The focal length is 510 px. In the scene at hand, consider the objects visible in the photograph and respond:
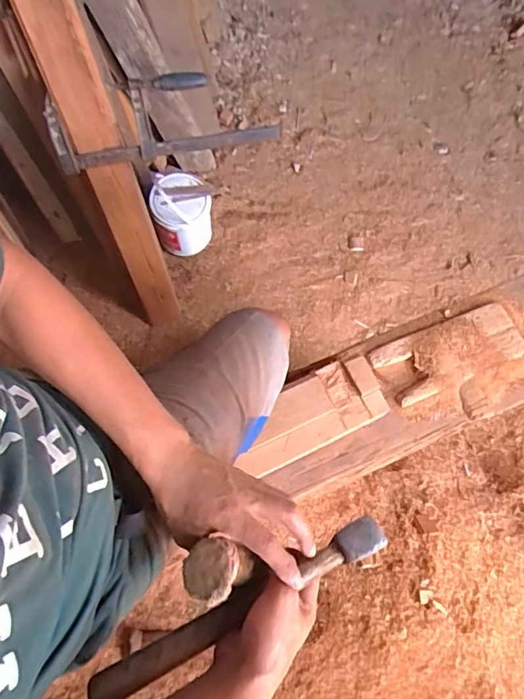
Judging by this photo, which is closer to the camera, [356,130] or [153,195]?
[153,195]

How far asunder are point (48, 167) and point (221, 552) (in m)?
1.28

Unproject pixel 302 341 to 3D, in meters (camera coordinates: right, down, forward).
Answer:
(0.125, -0.023, 1.569)

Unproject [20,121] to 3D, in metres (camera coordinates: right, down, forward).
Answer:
(-0.618, -0.581, 1.296)

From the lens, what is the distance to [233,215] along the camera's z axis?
1724mm

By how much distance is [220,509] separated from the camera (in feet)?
1.54

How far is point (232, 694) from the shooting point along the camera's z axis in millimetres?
410

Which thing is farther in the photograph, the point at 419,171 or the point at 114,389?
the point at 419,171

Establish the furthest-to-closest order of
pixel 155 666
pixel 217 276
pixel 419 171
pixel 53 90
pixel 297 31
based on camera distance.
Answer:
pixel 297 31 → pixel 419 171 → pixel 217 276 → pixel 53 90 → pixel 155 666

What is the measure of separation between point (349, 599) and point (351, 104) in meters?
1.80

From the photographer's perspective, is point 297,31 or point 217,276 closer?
point 217,276

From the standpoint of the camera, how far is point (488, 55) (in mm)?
2270

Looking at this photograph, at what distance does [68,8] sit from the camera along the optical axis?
3.085 feet

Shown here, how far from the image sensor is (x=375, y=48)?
2057mm

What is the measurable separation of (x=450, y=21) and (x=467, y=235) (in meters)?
1.08

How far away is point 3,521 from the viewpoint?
27.6 centimetres

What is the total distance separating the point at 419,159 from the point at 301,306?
30.86 inches

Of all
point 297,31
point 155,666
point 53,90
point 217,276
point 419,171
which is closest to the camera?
point 155,666

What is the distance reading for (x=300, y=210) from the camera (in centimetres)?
175.7

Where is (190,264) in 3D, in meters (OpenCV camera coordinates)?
(-0.231, -0.276, 1.645)

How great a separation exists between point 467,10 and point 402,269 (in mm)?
1436

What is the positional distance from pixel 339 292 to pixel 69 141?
2.853 feet

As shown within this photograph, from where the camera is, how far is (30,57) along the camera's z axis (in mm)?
1025
